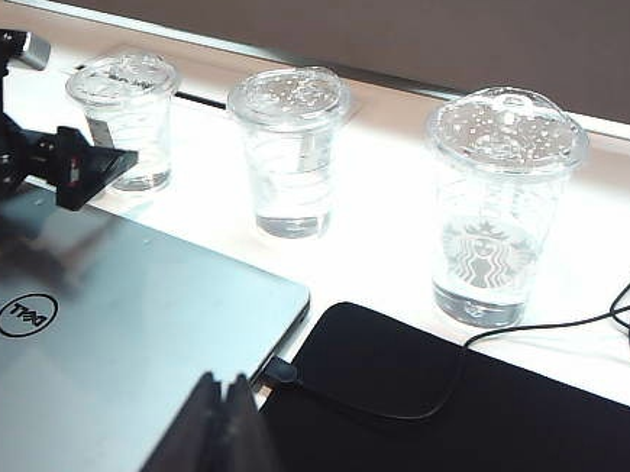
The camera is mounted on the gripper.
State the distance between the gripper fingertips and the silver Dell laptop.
379 millimetres.

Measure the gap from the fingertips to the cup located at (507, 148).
330 millimetres.

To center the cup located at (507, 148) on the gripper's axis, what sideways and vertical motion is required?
Right 133 millimetres / down 125 millimetres.

